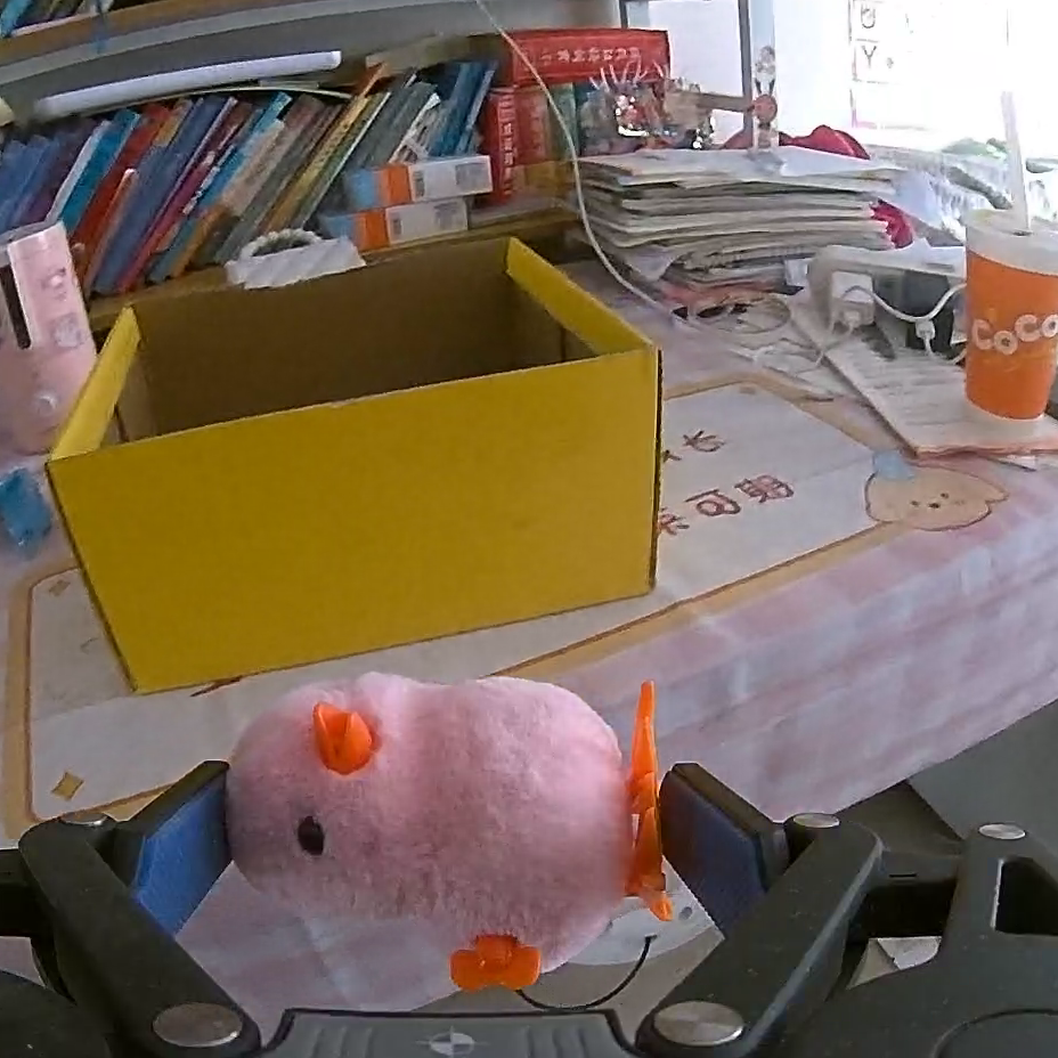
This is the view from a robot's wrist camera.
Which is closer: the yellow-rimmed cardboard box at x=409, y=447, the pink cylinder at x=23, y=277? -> The yellow-rimmed cardboard box.
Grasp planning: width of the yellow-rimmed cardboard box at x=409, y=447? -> 240 mm.
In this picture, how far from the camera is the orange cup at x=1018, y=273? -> 408 mm.
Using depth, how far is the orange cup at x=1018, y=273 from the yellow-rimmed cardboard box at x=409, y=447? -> 396 mm.
